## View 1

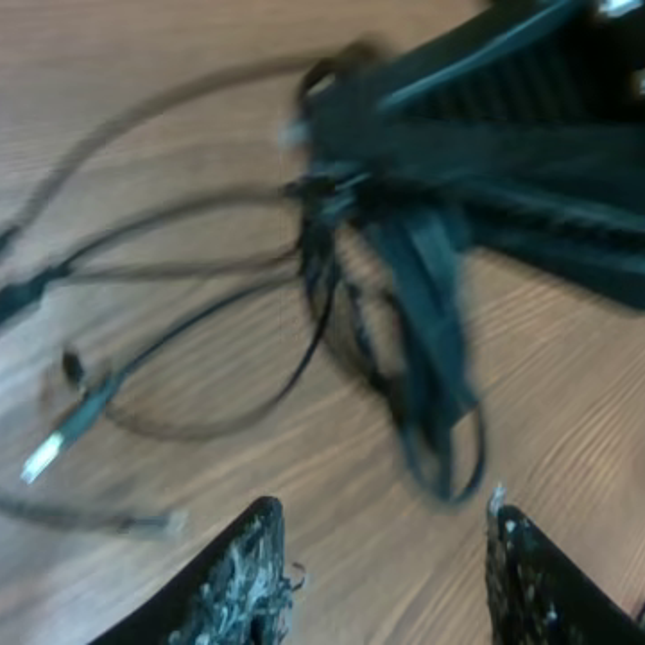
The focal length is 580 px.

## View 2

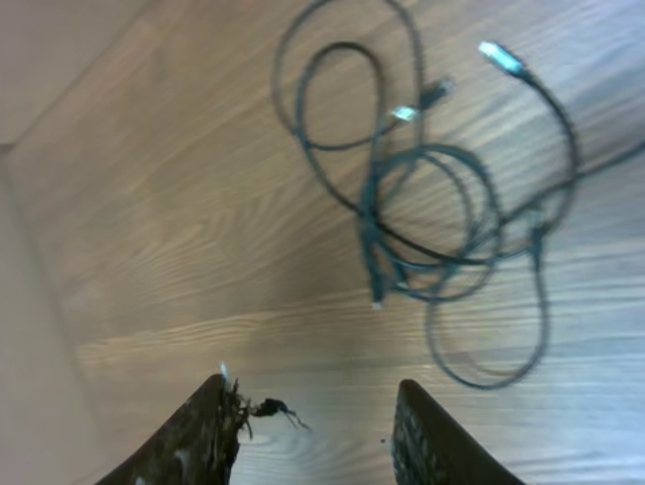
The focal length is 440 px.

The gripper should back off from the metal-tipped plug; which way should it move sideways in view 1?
right
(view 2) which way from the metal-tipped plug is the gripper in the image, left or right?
left
